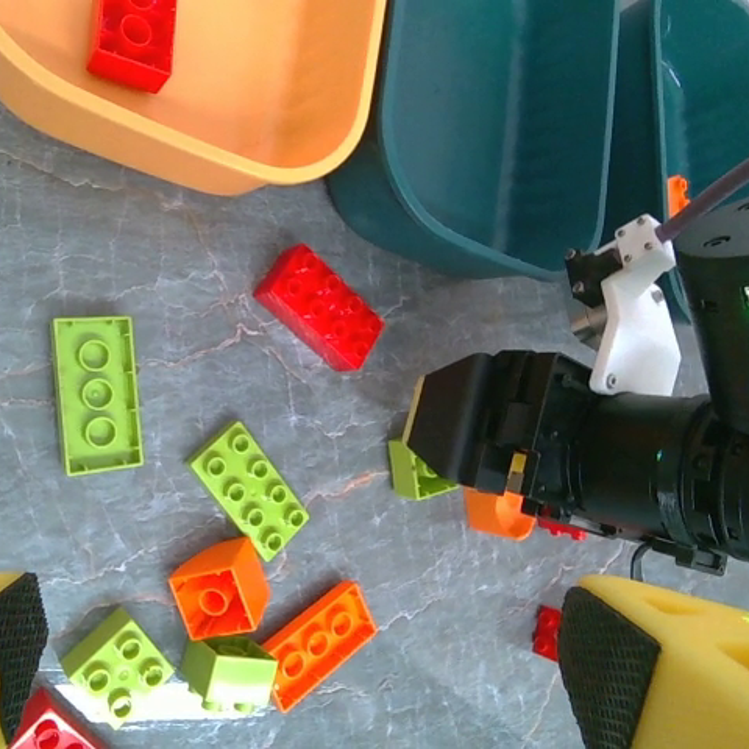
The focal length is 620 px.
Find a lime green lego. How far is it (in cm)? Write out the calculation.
Pixel: (94, 347)
Edge pixels: (91, 319), (103, 470)
Span in pixels = sqrt((103 - 91)**2 + (470 - 319)**2) = 151 px
Real span ~ 6.3 cm
Distance = focal length * real span / span in pixels = 620 * 6.3 / 151 = 25.9 cm
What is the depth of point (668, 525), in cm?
21.8
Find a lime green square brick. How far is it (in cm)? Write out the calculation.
Pixel: (116, 663)
Edge pixels: (87, 635), (140, 692)
Span in pixels = sqrt((140 - 87)**2 + (692 - 635)**2) = 78 px
Real span ~ 3.2 cm
Distance = focal length * real span / span in pixels = 620 * 3.2 / 78 = 25.4 cm
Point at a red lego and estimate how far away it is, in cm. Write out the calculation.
Pixel: (303, 292)
Edge pixels: (274, 265), (369, 353)
Span in pixels = sqrt((369 - 274)**2 + (353 - 265)**2) = 129 px
Real span ~ 6.5 cm
Distance = focal length * real span / span in pixels = 620 * 6.5 / 129 = 31.2 cm
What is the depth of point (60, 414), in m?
0.248
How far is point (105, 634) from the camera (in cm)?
25.0
